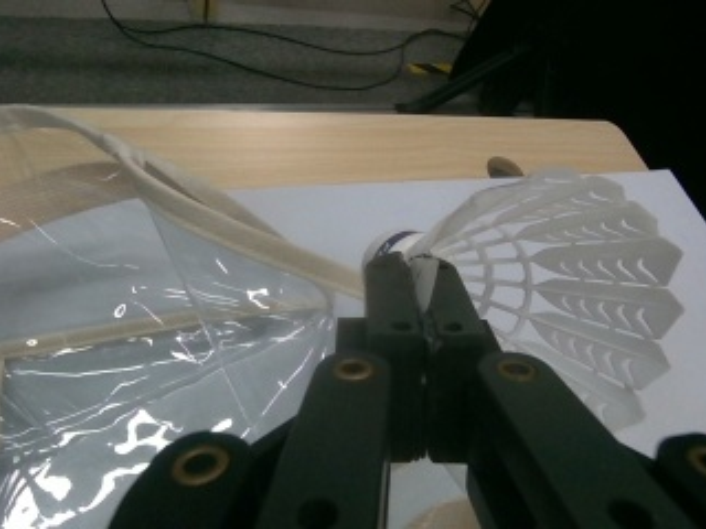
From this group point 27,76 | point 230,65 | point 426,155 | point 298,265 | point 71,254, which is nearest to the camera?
point 298,265

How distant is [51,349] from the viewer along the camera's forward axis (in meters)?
0.279

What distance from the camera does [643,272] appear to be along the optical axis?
149 millimetres

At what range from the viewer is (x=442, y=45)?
1.731 m

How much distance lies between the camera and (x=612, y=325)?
156 millimetres

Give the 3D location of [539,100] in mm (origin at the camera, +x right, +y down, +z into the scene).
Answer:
(574, -506, 1459)

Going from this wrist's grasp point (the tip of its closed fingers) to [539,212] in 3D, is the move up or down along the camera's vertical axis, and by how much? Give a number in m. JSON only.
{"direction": "up", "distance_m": 0.024}

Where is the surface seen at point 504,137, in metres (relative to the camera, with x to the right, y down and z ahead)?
(0.175, -0.146, 0.549)

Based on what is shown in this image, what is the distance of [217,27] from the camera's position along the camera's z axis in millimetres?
1406

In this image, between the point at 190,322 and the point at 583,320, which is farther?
the point at 190,322

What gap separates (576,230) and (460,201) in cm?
29.2

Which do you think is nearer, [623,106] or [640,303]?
[640,303]

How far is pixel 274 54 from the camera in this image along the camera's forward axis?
1435 mm

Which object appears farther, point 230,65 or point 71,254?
point 230,65

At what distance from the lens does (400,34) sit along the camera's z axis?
1680mm

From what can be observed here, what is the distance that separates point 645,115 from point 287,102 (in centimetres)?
91.8

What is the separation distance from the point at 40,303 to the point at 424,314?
28.3 cm

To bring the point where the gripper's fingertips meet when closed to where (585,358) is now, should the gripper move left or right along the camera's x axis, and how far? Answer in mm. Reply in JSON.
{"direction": "right", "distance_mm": 67}

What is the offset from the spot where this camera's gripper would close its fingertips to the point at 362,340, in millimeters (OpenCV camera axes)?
(-10, 7, -25)

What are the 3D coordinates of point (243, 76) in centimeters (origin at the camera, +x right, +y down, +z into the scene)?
(-30.8, -53.3, 135.4)

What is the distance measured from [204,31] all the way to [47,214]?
1.332 m

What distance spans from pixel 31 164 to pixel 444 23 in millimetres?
1804

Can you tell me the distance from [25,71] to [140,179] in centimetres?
126.8

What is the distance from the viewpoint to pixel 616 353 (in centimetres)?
15.4

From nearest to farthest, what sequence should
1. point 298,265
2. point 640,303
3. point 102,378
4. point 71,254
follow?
1. point 640,303
2. point 298,265
3. point 102,378
4. point 71,254

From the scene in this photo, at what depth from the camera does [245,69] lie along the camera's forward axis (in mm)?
1367

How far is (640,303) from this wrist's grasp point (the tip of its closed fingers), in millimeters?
88
